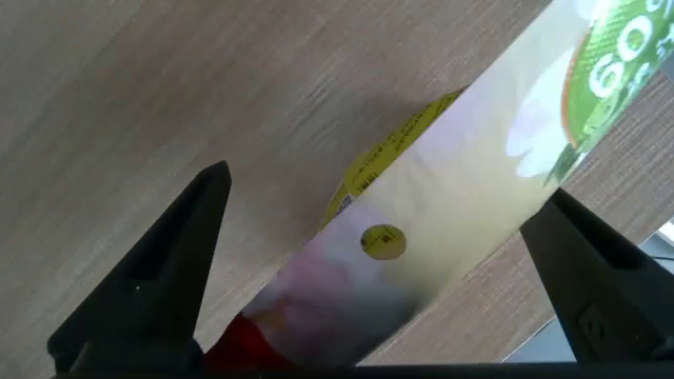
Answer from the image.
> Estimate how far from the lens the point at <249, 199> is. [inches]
9.4 inches
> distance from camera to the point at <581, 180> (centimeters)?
22.9 centimeters
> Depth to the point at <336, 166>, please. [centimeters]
23.5 centimeters
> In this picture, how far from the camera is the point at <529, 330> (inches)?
9.2 inches
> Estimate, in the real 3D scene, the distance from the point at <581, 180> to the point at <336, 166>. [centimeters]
16.6 centimeters
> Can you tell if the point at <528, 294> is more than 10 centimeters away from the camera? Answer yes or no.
Yes
